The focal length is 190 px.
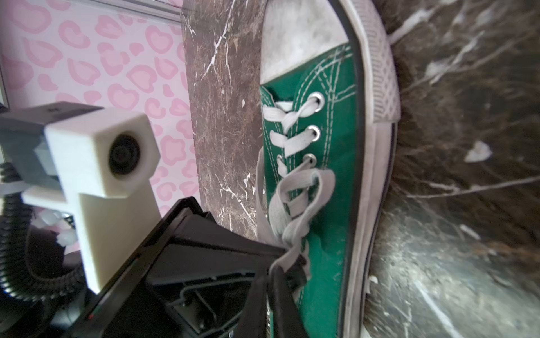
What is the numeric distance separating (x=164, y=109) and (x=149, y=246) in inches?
23.26

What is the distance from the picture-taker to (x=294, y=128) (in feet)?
0.380

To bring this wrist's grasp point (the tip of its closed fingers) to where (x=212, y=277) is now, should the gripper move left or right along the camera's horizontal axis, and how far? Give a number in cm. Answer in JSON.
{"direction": "left", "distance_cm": 2.8}

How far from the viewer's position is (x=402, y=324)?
0.114 metres

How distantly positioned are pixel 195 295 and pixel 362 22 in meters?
0.159

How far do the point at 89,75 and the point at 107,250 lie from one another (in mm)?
627

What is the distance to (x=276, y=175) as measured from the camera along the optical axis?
140 millimetres

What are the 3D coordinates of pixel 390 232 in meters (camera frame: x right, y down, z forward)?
(0.073, 0.035, 0.114)

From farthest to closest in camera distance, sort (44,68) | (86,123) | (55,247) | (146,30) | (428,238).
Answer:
(146,30) > (44,68) > (55,247) > (428,238) > (86,123)

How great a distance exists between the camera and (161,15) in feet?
1.799

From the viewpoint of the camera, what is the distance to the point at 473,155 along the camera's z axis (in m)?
0.080

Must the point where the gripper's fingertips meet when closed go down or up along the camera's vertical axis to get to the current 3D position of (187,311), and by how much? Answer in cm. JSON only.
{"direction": "down", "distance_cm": 2.5}

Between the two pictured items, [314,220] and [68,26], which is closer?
[314,220]

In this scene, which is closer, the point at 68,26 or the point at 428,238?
the point at 428,238

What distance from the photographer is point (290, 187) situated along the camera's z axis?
0.117 m

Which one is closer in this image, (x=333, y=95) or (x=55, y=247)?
(x=333, y=95)

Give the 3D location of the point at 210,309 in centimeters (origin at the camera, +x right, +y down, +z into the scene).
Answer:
(-3.6, 8.0, 11.6)

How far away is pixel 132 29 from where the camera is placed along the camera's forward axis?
53.6cm

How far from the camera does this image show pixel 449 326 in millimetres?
95

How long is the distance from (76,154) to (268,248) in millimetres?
94

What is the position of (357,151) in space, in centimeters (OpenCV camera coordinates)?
(4.5, -0.9, 9.8)

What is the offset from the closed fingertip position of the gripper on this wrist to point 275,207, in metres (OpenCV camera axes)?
(0.005, -0.027, 0.030)

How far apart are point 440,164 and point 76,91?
73.3 centimetres

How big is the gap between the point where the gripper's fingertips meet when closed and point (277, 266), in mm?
7

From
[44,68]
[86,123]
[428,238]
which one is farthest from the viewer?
[44,68]

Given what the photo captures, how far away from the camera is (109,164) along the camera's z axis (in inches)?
3.17

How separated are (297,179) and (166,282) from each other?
8.5 cm
